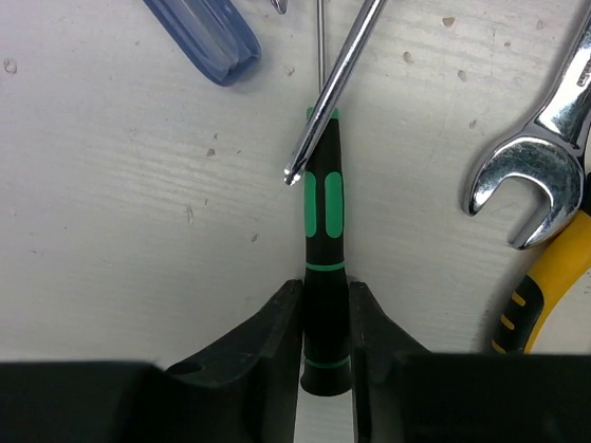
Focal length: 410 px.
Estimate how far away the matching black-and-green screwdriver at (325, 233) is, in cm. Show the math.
Physical size ≈ 9.1 cm
Edges: (325, 128), (325, 395)
Size in pixels = 395 - 128 = 267 px
Distance = focal length * physical size / size in pixels = 410 * 9.1 / 267 = 14.0 cm
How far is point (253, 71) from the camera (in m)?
0.125
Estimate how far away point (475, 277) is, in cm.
14.9
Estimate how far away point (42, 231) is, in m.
0.140
